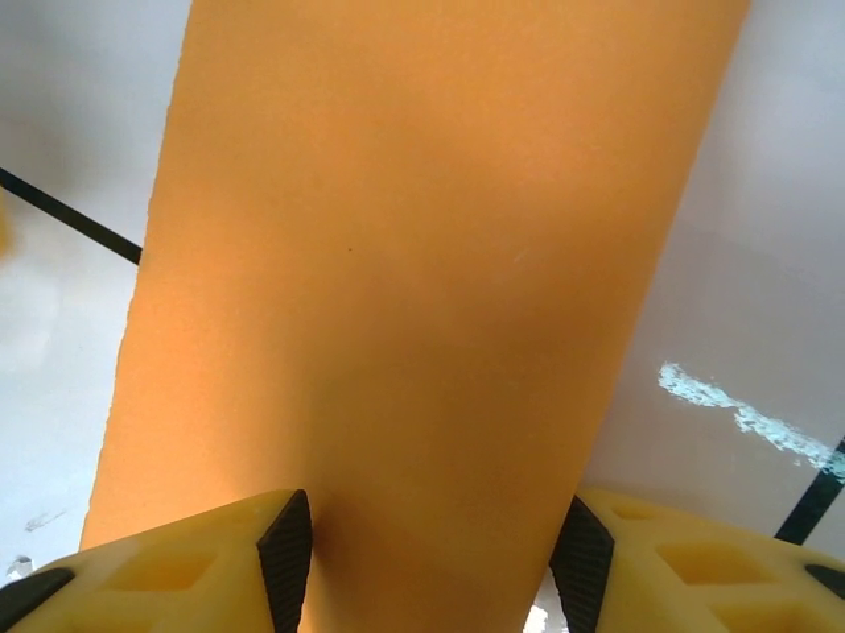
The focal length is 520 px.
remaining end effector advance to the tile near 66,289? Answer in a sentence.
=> Moving straight along its axis, the tool tip reaches the level of the tile near 66,289 after 4.0 centimetres.
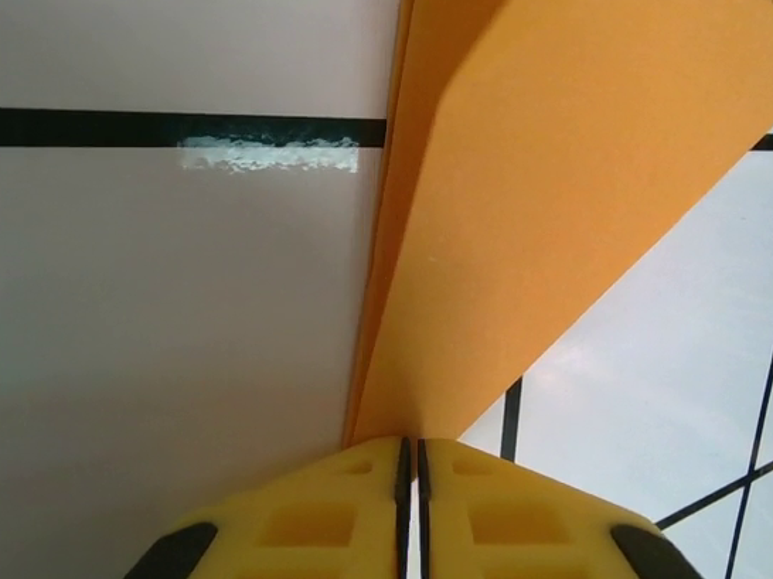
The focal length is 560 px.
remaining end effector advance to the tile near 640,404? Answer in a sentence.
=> Moving straight along its axis, the tool tip reaches the level of the tile near 640,404 after 3.3 centimetres.
